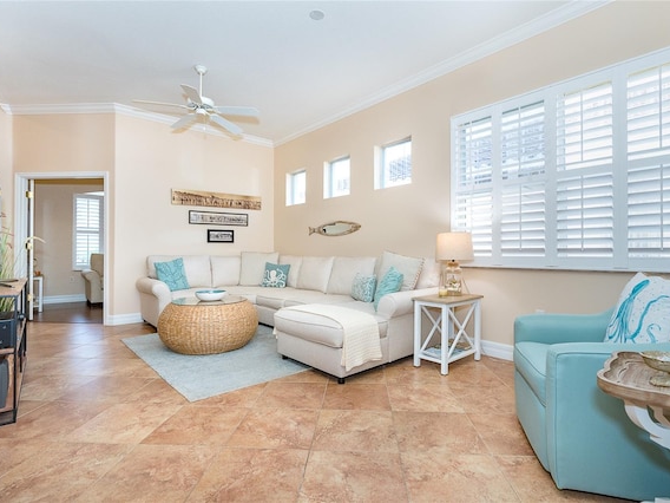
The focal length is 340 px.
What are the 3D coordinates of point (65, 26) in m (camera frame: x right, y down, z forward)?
(-2.36, -1.97, 3.03)

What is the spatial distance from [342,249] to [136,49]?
10.5ft

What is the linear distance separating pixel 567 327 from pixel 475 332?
121 cm

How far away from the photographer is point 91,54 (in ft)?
11.4

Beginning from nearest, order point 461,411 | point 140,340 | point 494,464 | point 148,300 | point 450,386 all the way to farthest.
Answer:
point 494,464
point 461,411
point 450,386
point 140,340
point 148,300

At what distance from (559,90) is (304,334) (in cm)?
291

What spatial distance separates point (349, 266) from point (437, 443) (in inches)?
102

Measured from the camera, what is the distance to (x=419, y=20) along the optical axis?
9.37 ft

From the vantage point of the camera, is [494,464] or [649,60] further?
[649,60]

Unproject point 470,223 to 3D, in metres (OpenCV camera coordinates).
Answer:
(1.35, -0.28, 3.35)

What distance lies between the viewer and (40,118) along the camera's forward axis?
15.6ft

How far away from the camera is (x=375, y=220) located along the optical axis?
436 centimetres

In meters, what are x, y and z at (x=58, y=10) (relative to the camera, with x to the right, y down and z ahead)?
(-2.26, -1.97, 2.82)

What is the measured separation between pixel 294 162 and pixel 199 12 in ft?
9.95

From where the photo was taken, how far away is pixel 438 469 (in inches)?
62.6

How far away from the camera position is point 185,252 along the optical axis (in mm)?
5325

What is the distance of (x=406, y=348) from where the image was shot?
10.3 ft

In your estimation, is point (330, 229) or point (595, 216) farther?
point (330, 229)

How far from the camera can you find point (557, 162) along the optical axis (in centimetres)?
274

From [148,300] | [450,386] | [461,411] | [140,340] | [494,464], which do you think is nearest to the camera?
[494,464]

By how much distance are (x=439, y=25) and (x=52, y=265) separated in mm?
7844

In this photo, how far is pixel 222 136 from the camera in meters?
5.64
